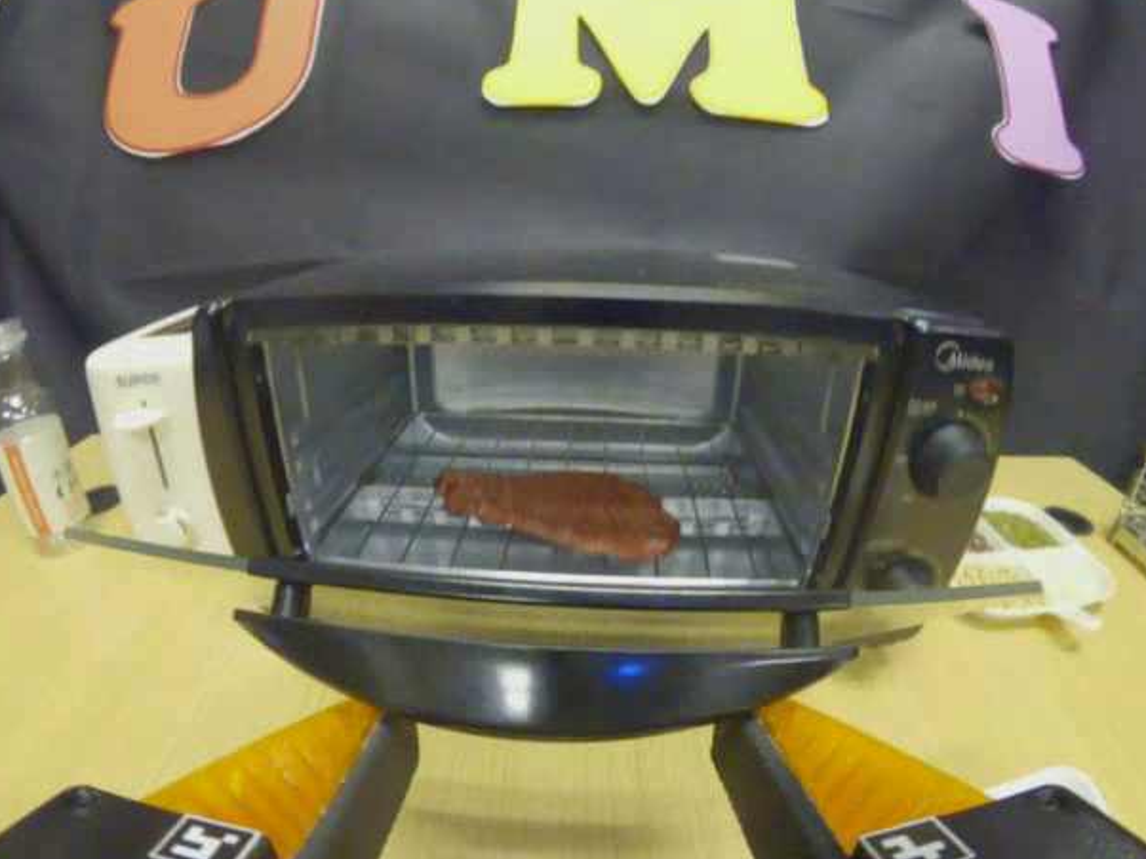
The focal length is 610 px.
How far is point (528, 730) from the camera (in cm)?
10.0
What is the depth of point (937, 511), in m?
0.231
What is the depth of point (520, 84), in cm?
48.8
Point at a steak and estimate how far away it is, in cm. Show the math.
Location: (558, 513)
Edges: (434, 487), (678, 528)
Size in the image = sqrt((678 - 434)^2 + (528 - 487)^2) = 247 px
True size ≈ 13.2 cm
Distance = focal length * true size / size in the image = 610 * 13.2 / 247 = 32.6 cm
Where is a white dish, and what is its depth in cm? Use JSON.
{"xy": [1046, 564], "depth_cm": 33.3}
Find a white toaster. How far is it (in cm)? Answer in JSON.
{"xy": [157, 450], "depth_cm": 30.2}
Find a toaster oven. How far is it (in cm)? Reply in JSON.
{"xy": [598, 429], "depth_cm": 45.4}
